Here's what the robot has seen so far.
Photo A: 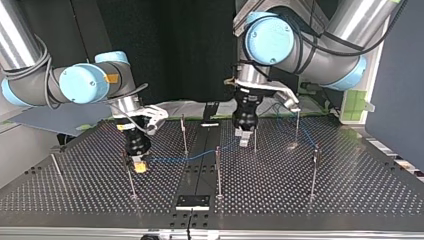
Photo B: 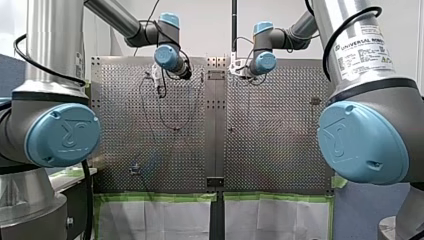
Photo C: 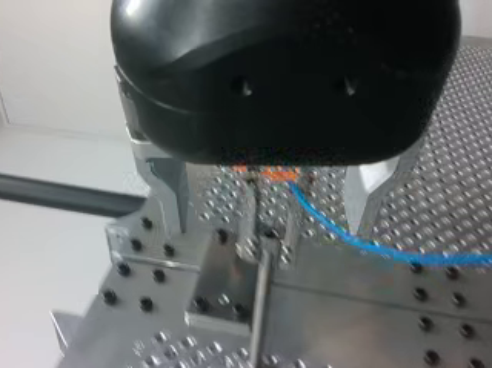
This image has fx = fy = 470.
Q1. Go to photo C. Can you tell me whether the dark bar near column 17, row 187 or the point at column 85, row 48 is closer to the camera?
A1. the dark bar near column 17, row 187

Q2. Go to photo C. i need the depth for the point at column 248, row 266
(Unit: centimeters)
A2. 39.3 centimetres

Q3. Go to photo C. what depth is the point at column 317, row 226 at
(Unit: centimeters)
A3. 44.6 centimetres

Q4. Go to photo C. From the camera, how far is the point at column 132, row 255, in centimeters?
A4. 39.8 centimetres

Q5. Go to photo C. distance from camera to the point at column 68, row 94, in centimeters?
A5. 172.2 centimetres

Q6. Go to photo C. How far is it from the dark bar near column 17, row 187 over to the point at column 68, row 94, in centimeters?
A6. 131.9 centimetres

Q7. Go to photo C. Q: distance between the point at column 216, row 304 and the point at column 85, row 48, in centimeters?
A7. 146.4 centimetres

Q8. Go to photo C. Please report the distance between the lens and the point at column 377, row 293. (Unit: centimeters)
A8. 38.3 centimetres

